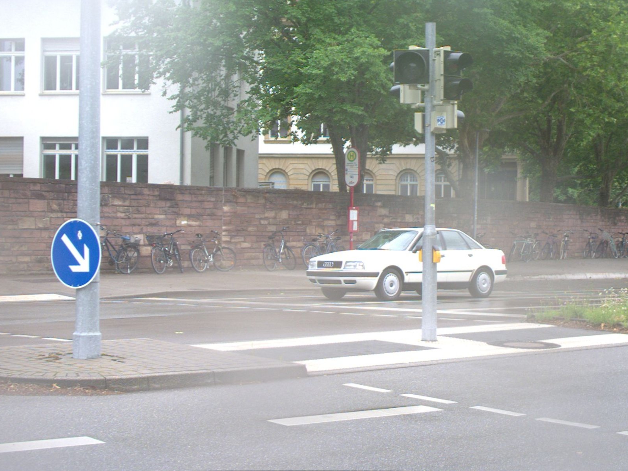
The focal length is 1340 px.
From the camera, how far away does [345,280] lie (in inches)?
993

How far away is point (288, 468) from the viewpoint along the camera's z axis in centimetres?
776

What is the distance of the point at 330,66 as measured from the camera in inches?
1380

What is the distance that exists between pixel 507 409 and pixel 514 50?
92.0 feet

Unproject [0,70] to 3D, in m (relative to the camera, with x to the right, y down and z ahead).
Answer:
(-11.47, -5.97, 48.97)

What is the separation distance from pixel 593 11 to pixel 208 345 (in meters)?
30.2

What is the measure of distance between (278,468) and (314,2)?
2918cm

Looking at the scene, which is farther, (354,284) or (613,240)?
(613,240)

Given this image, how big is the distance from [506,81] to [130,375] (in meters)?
29.3

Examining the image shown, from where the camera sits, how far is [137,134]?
154ft

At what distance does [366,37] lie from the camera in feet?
116

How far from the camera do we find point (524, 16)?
38.3 meters

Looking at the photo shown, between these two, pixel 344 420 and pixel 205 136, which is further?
pixel 205 136

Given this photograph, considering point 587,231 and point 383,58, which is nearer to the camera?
point 383,58

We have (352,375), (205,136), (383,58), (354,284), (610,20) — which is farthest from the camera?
(205,136)

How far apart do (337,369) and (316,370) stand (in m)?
0.46

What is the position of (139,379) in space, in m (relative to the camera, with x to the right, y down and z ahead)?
(-1.39, 1.14, 10.68)

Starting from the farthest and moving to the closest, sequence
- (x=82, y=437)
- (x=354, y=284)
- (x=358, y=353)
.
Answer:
(x=354, y=284) → (x=358, y=353) → (x=82, y=437)

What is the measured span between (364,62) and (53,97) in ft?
53.1

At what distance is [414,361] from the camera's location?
1290cm

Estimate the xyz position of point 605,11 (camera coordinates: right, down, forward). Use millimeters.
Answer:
(9066, -6926, 42005)

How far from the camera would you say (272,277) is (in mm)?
32398

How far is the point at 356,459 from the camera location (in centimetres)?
814
